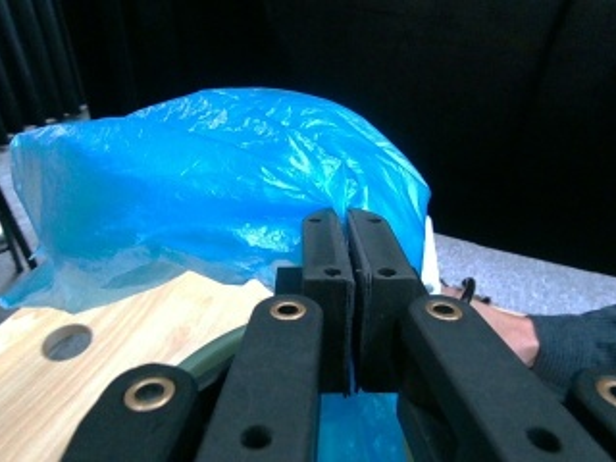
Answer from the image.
<question>Does point x=308, y=58 appear closer to the camera than the bag at x=212, y=189 in this picture? Write 1 for yes and 0 for no.</question>
<answer>0</answer>
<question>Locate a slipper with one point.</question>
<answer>Not in this picture.</answer>
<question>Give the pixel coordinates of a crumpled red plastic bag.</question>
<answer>Not visible.</answer>
